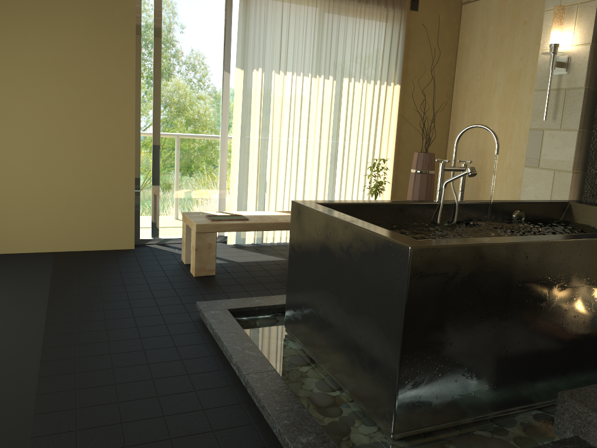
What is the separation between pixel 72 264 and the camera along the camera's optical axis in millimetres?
3953

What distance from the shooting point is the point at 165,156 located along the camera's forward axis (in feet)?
15.3

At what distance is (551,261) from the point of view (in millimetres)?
2047

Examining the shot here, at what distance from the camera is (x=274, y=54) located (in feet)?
15.4

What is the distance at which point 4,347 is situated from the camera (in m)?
2.50

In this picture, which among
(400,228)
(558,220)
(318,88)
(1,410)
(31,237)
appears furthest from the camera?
(318,88)

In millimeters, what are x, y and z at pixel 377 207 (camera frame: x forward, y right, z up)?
(2834, 433, 45)

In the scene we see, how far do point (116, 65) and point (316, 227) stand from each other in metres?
2.70

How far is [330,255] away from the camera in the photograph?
2319 mm

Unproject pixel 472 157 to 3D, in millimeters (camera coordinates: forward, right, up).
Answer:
(5320, 1791, 600)

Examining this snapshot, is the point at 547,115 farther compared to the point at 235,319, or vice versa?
the point at 547,115

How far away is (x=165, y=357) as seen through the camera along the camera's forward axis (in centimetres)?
250

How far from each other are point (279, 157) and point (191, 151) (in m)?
0.82

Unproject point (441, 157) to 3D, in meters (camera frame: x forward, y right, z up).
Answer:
(5.67, 1.57, 0.65)

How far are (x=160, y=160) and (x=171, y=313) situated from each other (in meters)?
1.98

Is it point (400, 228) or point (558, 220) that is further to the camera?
point (558, 220)

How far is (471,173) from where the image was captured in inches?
112

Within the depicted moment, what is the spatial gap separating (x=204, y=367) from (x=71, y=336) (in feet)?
2.56

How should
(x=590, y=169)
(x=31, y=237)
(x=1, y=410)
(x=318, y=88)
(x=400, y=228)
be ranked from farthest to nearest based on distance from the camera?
(x=318, y=88)
(x=31, y=237)
(x=590, y=169)
(x=400, y=228)
(x=1, y=410)

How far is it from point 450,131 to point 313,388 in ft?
13.4

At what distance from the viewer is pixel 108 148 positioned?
431 centimetres

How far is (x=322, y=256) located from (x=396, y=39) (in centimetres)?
350

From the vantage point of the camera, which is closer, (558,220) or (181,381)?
(181,381)
